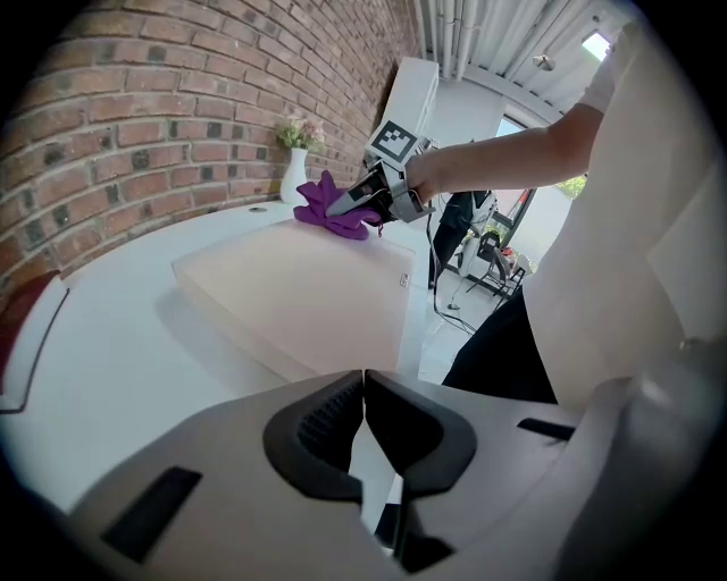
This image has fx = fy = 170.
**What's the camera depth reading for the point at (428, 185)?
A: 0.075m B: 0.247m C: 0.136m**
B: 0.247m

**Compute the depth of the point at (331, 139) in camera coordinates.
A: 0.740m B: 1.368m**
A: 0.740m

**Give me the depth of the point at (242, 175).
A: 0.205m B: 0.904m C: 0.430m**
C: 0.430m

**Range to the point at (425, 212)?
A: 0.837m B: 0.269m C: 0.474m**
B: 0.269m

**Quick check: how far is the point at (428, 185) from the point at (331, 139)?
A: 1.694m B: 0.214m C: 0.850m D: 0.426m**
C: 0.850m

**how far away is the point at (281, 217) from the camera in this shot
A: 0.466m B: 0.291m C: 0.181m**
A: 0.466m

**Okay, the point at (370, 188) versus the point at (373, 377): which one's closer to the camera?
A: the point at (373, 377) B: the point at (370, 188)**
A: the point at (373, 377)

